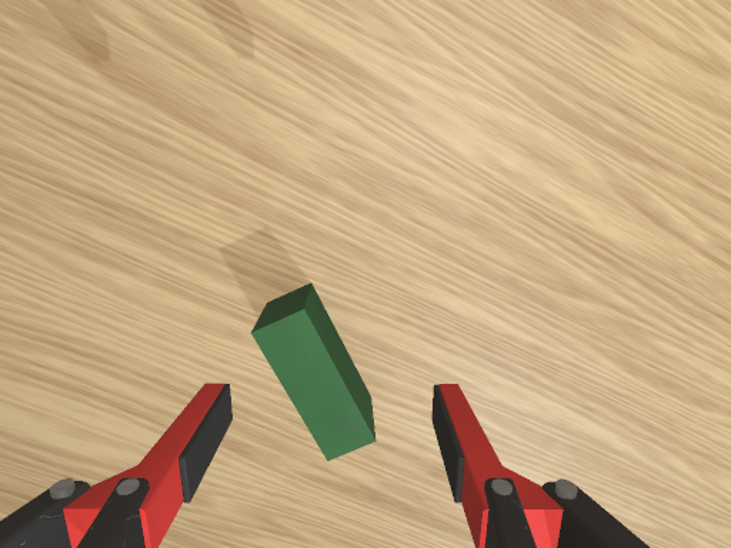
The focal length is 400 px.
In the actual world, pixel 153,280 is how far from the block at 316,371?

146mm.

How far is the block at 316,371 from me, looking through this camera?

272mm.

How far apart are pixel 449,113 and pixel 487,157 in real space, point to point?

42mm.

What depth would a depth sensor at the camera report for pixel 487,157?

291mm.

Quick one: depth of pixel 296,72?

269mm.

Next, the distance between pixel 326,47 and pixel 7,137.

224mm.

